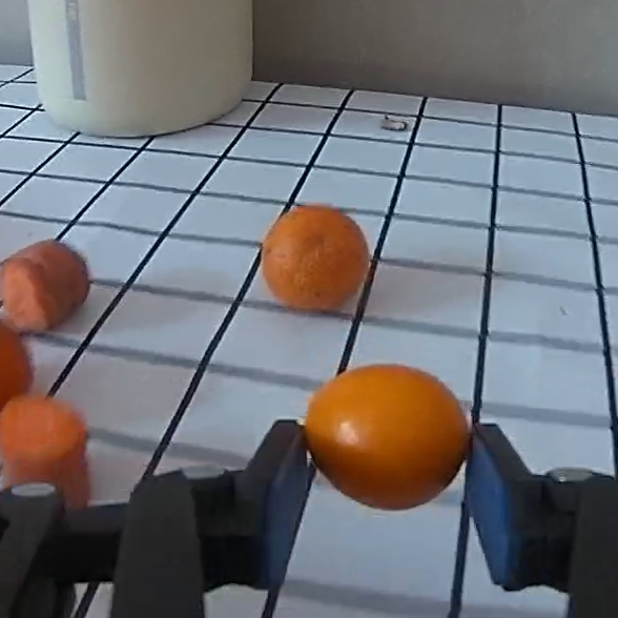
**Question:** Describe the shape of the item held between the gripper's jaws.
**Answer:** Oval, like an egg on its side

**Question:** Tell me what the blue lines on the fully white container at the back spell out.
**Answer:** No blue lettering is visible; it has a grey vertical stripe.

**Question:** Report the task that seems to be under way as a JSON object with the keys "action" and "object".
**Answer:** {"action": "grasping", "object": "smooth orange item"}

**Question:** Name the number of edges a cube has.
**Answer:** 12

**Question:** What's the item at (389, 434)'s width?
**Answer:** approximately 29 mm

